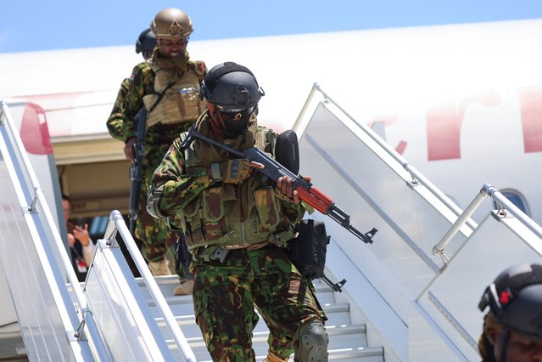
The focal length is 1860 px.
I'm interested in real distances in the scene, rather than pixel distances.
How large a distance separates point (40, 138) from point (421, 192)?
23.9 feet

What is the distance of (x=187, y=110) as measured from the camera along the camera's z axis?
13281 millimetres

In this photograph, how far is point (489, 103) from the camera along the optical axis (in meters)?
20.3

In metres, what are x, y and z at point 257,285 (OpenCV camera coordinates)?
(-0.07, 0.52, 9.28)

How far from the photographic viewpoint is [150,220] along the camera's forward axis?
561 inches

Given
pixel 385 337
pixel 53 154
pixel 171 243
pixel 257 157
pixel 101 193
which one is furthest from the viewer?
pixel 101 193

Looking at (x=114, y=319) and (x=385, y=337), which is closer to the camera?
(x=114, y=319)

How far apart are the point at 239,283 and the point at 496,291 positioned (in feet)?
16.4

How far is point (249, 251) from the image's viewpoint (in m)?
9.35

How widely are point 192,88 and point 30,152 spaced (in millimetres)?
5453

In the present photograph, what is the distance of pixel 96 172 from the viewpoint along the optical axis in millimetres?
29719

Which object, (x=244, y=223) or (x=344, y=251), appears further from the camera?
(x=344, y=251)

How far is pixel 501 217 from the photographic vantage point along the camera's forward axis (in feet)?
31.3

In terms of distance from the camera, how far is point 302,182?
9.12 m

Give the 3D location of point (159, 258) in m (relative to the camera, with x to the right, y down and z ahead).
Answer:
(-0.87, 0.60, 14.38)

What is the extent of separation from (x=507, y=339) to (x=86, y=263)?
18764 millimetres

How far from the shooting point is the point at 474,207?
10.2 meters

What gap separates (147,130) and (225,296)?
4.75m

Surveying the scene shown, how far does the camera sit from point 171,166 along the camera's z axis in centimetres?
941

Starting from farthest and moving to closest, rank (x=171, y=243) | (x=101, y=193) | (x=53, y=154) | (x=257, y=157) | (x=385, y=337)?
1. (x=101, y=193)
2. (x=53, y=154)
3. (x=171, y=243)
4. (x=385, y=337)
5. (x=257, y=157)

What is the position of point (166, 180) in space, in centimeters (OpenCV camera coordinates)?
(-52, 0, 927)

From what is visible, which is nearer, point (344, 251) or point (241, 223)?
point (241, 223)

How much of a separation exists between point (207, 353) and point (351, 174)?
8.89ft
